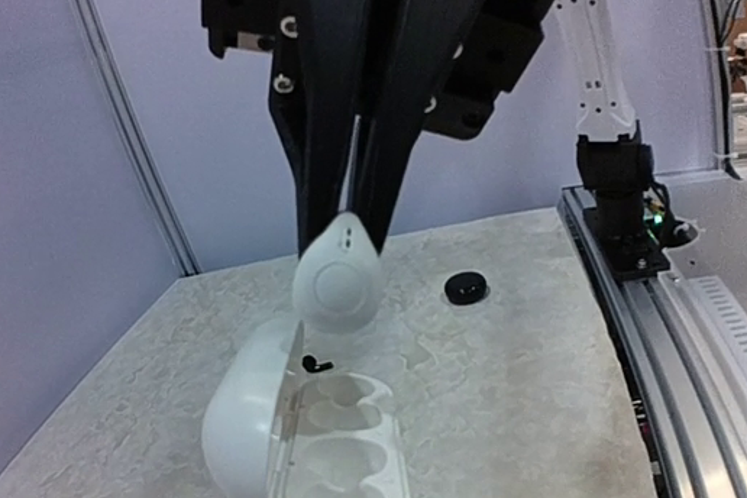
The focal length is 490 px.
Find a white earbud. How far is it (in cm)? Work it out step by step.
Location: (338, 283)
Edge pixels: (338, 216), (338, 332)
Apparent size = 332 - 216 = 116 px
Physical size: about 2.0 cm
Depth = focal length * physical size / apparent size = 490 * 2.0 / 116 = 8.4 cm
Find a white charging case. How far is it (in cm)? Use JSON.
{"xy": [303, 446], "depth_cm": 9.3}
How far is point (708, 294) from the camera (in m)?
0.40
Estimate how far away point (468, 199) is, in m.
0.79
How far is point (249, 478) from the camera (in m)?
0.07
